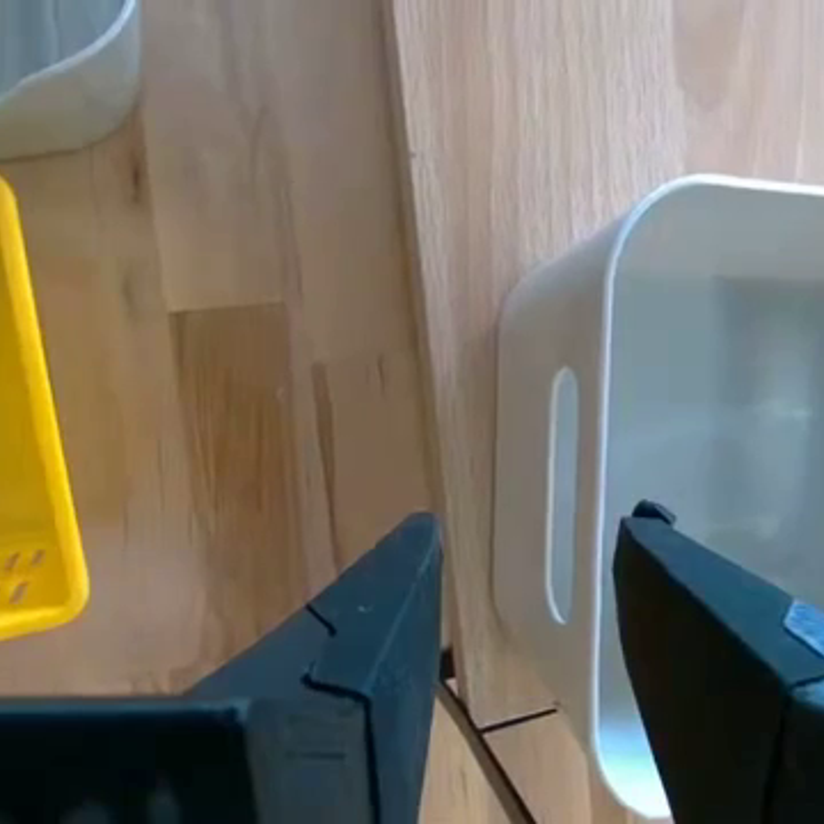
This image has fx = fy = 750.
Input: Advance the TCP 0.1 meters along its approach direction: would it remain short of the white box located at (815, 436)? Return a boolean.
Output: true
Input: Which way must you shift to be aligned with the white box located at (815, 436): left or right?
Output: right
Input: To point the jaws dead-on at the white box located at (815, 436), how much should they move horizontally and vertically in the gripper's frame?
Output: 0.123 meters right, 0.050 meters down
